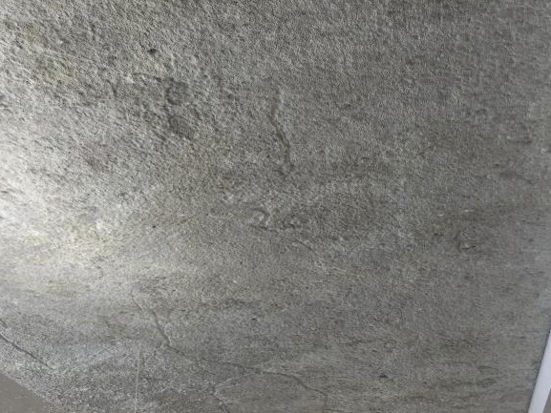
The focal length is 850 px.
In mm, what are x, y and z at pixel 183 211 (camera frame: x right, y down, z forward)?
(-223, 12, 2054)

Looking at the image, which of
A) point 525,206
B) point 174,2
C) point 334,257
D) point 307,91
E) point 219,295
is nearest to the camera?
point 174,2

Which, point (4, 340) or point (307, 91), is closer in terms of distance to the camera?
point (307, 91)

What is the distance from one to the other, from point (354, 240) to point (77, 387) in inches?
66.1

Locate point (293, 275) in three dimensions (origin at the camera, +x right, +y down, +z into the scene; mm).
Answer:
(51, 195, 2387)

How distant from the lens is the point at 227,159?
1.84 metres

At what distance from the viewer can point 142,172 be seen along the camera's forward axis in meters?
1.89

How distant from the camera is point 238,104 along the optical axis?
1668 mm

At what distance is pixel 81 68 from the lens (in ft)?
5.15

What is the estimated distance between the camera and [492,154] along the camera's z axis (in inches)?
72.0

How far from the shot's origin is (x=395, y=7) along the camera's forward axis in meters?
1.43

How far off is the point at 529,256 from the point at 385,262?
0.38 m

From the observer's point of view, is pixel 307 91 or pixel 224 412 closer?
pixel 307 91

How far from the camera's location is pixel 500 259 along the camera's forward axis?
229 cm

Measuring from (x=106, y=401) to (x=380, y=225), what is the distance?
1.90 meters

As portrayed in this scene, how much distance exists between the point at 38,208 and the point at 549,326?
1664 mm

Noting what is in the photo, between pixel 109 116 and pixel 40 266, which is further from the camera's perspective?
pixel 40 266

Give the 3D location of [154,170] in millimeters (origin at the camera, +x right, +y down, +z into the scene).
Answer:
(-270, -80, 1886)

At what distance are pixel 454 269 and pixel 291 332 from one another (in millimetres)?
677

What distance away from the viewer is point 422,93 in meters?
1.64

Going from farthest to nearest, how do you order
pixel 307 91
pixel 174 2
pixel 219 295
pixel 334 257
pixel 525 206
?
pixel 219 295 > pixel 334 257 > pixel 525 206 > pixel 307 91 > pixel 174 2

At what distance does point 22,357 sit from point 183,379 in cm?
62

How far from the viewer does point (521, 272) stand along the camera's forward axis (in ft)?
7.76
